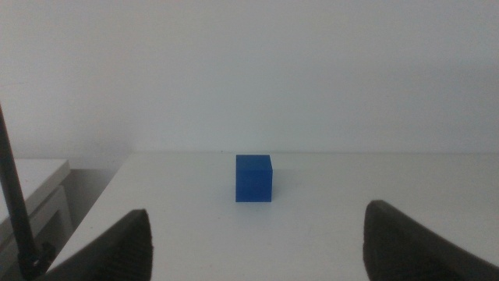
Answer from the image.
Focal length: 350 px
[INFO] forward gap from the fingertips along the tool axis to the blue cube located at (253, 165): 34.3 centimeters
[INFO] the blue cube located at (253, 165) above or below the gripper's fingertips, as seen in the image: above
